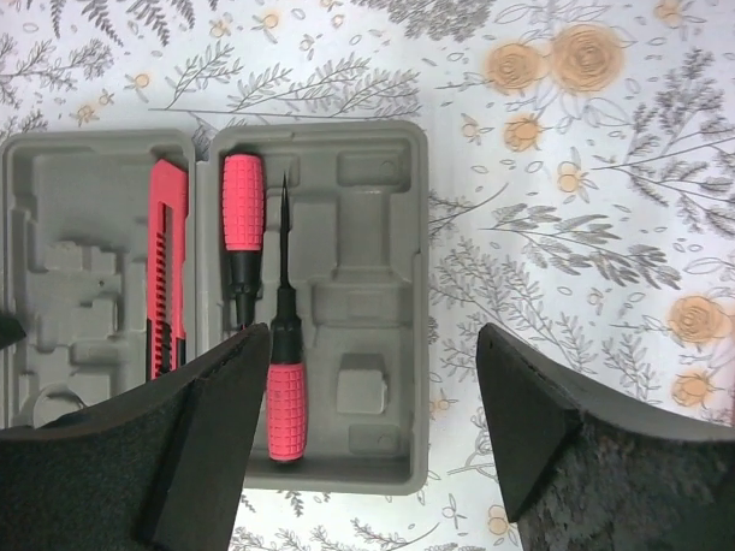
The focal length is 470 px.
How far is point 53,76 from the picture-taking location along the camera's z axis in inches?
11.74

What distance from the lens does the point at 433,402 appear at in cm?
27.4

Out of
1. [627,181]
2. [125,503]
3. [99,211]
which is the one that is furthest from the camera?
[99,211]

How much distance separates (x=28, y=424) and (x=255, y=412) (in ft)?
0.77

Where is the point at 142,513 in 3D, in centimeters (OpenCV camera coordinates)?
(-3.4, 3.6, 7.1)

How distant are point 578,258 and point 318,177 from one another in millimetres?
154

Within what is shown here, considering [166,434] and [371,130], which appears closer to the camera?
[166,434]

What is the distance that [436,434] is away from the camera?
0.27m

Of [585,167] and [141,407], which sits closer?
[141,407]

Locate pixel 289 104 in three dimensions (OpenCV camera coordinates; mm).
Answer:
(-47, -103, 282)

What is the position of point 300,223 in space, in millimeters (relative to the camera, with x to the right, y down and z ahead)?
(-38, -29, 267)

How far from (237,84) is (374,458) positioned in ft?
0.77

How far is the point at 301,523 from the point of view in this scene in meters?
0.28

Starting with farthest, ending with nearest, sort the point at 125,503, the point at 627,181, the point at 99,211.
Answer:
the point at 99,211 > the point at 627,181 > the point at 125,503

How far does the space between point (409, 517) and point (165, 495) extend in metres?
0.23

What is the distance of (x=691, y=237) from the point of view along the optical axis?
10.19 inches

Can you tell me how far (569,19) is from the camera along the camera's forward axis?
0.27 metres

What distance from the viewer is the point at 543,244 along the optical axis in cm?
26.8

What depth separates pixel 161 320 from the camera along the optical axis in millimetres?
273

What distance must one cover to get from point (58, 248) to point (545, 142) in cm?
30.0

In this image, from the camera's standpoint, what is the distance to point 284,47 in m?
0.28

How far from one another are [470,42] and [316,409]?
0.23 meters

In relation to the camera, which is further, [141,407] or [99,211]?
[99,211]
